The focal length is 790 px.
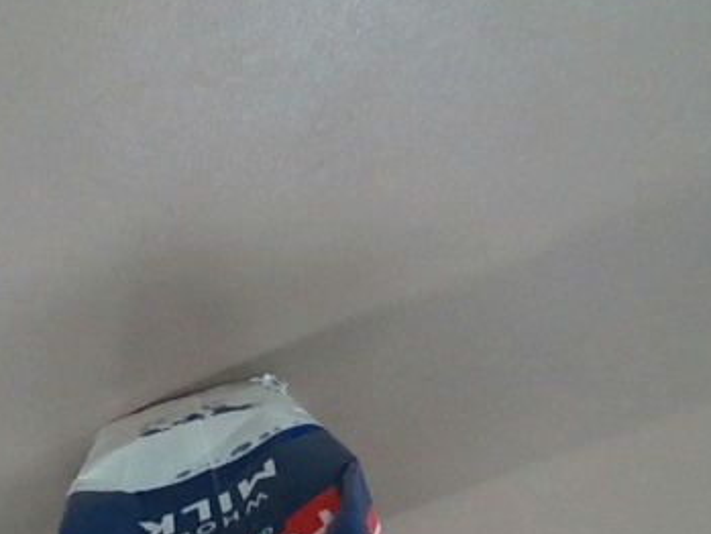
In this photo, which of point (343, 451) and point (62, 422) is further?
point (62, 422)

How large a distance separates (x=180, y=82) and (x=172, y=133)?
0.018 metres

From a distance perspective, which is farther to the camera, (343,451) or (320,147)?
(320,147)

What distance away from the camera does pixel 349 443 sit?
0.311 metres

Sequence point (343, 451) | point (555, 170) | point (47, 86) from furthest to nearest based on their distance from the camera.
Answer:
point (555, 170) > point (47, 86) > point (343, 451)

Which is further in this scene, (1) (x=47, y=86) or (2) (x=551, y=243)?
(2) (x=551, y=243)

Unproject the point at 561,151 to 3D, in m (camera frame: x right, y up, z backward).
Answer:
(0.075, 0.042, -0.305)

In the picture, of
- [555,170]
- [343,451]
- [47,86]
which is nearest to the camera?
[343,451]

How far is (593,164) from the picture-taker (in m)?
0.307

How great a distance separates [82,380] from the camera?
0.969ft

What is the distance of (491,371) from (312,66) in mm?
135

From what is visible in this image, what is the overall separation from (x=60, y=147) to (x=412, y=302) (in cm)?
14.3

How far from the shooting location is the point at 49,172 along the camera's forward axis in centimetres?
28.4

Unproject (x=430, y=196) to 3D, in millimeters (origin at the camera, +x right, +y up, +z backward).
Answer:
(27, 26, -302)

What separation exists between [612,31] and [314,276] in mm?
139

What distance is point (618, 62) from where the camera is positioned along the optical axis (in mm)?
302

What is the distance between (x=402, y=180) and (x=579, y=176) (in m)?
0.067

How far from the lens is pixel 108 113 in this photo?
28.4cm

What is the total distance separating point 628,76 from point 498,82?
0.048 metres

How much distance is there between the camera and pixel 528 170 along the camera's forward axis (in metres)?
0.304

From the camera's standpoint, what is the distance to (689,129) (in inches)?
12.17

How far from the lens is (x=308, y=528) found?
0.122 m

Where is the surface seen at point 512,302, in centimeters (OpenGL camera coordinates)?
(6.0, -1.4, -31.1)
